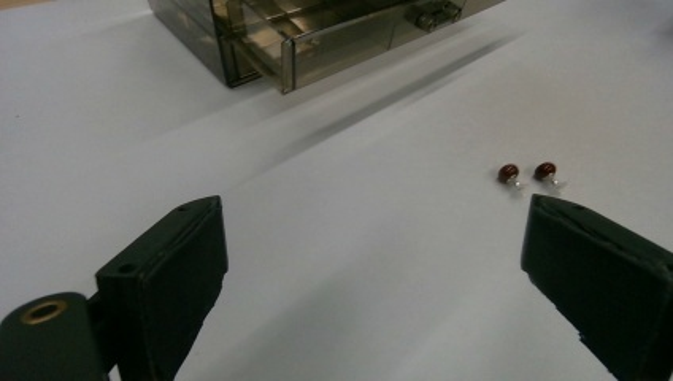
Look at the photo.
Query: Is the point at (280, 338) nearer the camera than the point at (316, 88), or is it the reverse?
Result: point at (280, 338)
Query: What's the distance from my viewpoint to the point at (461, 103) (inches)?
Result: 9.5
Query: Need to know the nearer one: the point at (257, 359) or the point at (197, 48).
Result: point at (257, 359)
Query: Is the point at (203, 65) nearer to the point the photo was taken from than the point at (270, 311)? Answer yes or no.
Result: no
